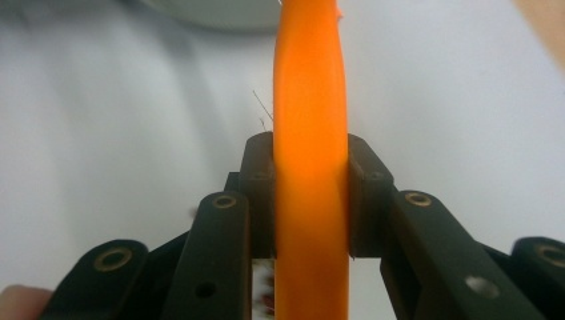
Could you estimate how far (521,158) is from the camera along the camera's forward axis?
9.20 inches

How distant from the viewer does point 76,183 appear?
0.188 metres

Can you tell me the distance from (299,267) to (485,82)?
0.260 m

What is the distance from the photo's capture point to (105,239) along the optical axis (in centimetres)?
18.2

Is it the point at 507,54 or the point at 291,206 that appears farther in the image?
the point at 507,54

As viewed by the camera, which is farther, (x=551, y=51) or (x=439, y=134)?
(x=551, y=51)

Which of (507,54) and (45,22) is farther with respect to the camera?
(507,54)

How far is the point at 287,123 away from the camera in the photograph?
7.1 centimetres

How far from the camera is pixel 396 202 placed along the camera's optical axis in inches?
2.72

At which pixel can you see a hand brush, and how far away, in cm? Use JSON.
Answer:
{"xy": [309, 100], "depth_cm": 7.0}

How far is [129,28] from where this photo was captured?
0.715ft

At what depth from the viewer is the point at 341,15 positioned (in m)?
0.243

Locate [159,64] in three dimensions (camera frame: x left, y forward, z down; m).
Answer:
(0.091, 0.214, -0.071)

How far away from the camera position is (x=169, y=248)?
6.6 centimetres

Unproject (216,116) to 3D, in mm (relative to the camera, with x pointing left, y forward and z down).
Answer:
(47, 210, -31)

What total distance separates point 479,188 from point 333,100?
0.210 metres

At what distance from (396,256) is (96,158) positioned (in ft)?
0.649
